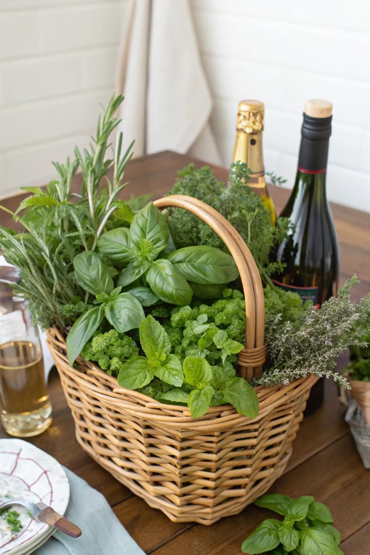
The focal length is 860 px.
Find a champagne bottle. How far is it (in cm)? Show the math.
Location: (310, 222)
Opposite edges: (306, 413), (313, 100)
Span in the image = sqrt((313 - 306)**2 + (413 - 100)**2) = 313 px
Real span ~ 33.4 cm
Depth = focal length * real span / span in the image = 860 * 33.4 / 313 = 91.8 cm
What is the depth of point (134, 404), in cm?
69.0
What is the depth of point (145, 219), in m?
0.77
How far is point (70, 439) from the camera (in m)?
0.84
